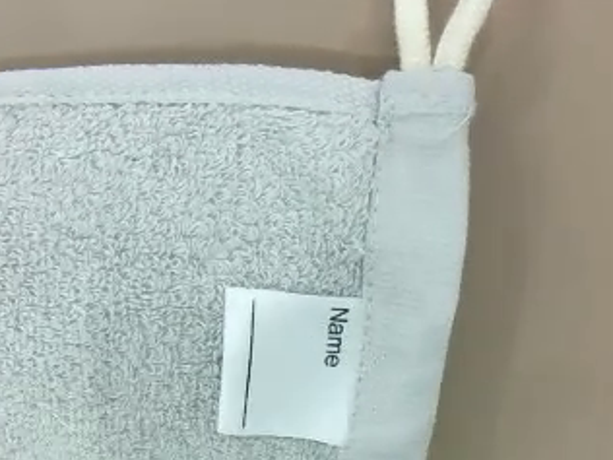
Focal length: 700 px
the white name tag located at (x=290, y=363) - width:
0.028 m
distance camera to the white name tag located at (x=290, y=363):
0.143 m
